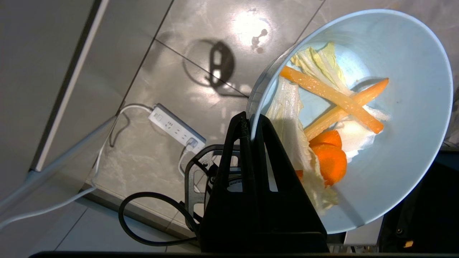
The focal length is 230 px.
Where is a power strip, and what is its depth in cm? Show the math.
Location: (161, 116)
Edge pixels: (172, 136), (183, 122)
Apparent span = √((183 − 172)² + (136 − 122)²) = 18 px
Physical span ≈ 6.2 cm
Distance from the camera = focal length × physical span / apparent span = 230 × 6.2 / 18 = 79.2 cm
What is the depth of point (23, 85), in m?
0.24
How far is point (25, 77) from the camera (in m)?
0.24
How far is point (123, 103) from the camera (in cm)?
78.3
